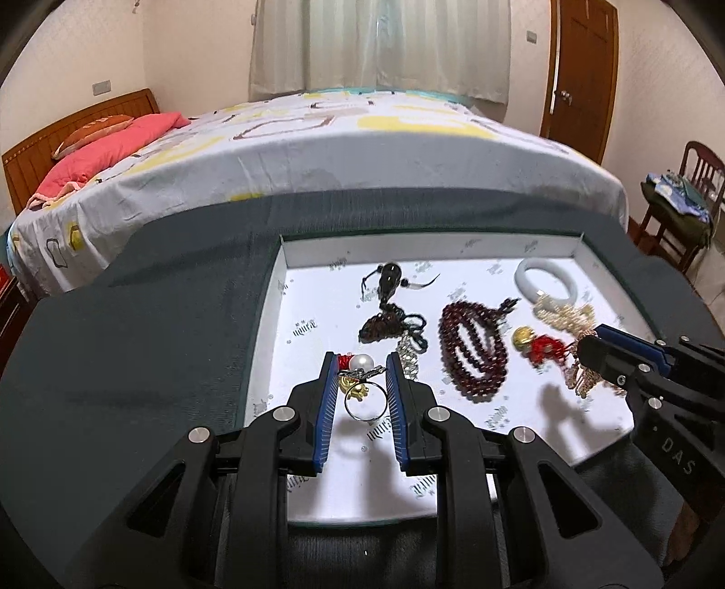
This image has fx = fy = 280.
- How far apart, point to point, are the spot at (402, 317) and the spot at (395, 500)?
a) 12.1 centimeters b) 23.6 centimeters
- a)
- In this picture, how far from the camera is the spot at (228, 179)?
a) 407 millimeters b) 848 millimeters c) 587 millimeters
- a)
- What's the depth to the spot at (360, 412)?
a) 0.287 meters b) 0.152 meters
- b)
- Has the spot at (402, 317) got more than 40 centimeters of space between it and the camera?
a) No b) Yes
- a)
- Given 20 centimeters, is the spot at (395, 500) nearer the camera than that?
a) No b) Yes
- b)
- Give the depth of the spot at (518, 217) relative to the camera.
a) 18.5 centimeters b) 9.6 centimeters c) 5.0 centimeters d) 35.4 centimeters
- d)
